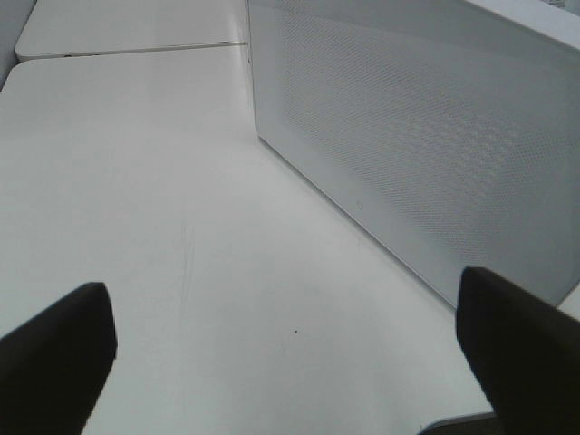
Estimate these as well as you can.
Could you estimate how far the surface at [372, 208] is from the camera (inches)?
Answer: 16.5 in.
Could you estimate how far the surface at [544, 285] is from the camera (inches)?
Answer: 11.6 in.
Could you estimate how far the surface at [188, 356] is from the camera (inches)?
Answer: 14.5 in.
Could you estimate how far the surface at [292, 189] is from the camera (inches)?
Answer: 19.3 in.
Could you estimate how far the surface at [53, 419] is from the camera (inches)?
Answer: 3.6 in.
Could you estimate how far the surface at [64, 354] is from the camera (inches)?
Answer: 3.8 in.
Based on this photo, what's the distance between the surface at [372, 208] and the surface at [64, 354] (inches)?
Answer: 13.7 in.
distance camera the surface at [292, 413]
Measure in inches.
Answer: 13.3 in.
